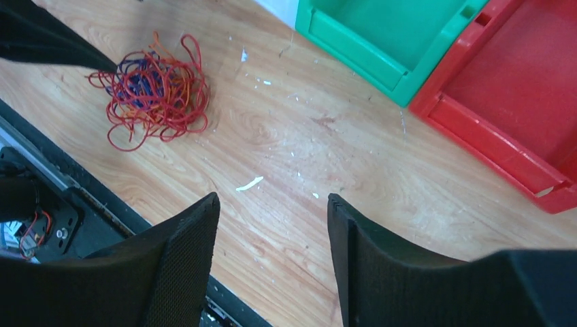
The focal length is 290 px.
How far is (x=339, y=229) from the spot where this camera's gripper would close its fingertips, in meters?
0.04

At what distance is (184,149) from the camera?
13.31 inches

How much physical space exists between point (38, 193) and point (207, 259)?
1.411 ft

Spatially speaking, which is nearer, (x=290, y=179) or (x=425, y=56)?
(x=425, y=56)

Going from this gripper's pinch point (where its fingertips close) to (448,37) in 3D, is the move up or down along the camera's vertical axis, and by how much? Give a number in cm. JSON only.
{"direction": "up", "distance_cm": 9.6}

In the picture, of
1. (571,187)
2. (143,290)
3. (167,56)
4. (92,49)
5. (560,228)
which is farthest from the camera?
(167,56)

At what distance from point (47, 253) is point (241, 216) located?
1.025ft

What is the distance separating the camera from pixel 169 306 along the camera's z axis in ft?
0.27

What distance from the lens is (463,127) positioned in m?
0.21

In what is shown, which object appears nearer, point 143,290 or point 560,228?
point 143,290

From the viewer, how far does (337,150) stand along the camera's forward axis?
27.6 cm

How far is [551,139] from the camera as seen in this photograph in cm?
21.9

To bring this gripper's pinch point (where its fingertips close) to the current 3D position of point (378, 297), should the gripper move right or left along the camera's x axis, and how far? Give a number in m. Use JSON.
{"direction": "right", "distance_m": 0.027}

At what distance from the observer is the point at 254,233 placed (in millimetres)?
304

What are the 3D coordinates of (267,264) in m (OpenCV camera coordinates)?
(-0.018, 0.104, 0.297)

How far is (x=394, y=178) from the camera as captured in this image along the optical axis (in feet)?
0.84

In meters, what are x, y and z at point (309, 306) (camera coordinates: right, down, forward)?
(0.023, 0.139, 0.281)

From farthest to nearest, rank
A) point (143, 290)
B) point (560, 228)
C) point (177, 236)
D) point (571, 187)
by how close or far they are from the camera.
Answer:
point (560, 228)
point (571, 187)
point (177, 236)
point (143, 290)

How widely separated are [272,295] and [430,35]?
0.28m

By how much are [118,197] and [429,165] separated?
0.37 meters

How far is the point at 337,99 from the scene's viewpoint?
278mm

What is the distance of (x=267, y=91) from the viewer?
0.30 m

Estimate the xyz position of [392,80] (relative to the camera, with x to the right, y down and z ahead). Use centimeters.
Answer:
(8.3, -6.3, 22.5)

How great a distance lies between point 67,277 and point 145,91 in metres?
0.29

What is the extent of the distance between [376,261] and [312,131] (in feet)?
0.73

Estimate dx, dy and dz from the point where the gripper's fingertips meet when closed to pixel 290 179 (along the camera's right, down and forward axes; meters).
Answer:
(0.011, -0.002, 0.142)
